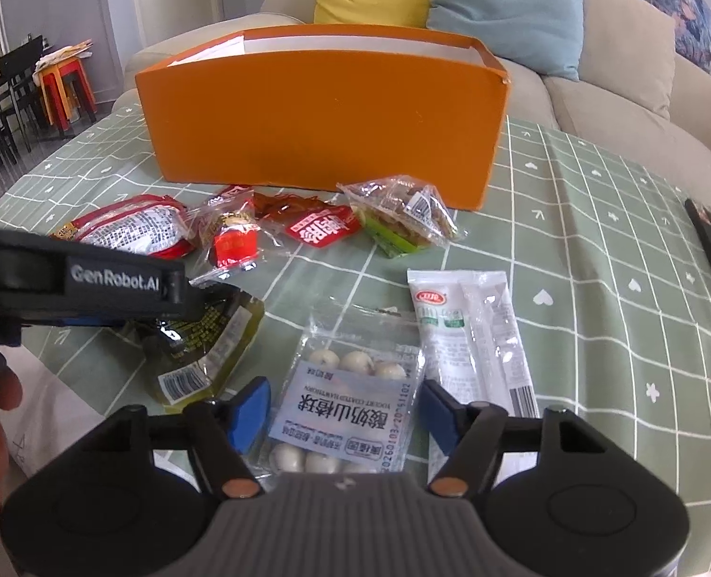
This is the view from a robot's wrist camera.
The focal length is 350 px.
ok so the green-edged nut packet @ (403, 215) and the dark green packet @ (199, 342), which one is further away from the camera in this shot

That's the green-edged nut packet.

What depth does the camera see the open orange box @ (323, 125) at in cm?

Its depth is about 23.1 centimetres.

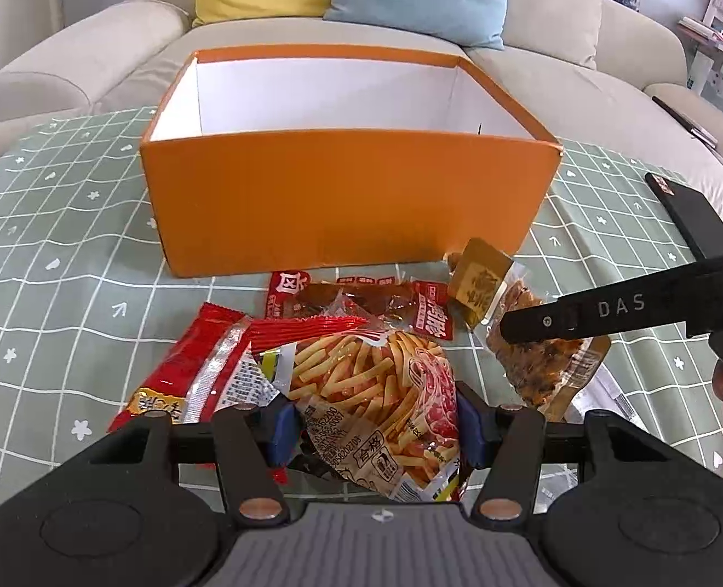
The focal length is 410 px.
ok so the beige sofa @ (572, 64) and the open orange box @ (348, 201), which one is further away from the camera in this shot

That's the beige sofa.

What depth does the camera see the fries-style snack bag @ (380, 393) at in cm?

Its depth is about 12.1 centimetres.

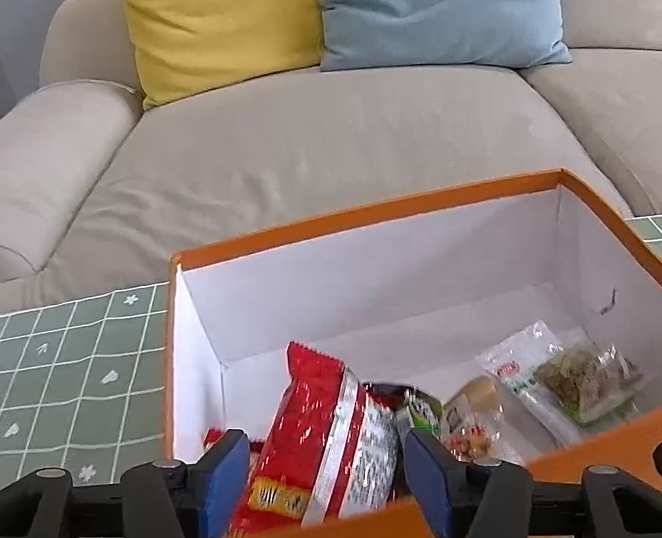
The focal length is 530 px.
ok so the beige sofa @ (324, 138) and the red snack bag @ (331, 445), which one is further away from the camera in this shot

That's the beige sofa.

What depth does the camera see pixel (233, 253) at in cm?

Its depth is about 35.0 centimetres.

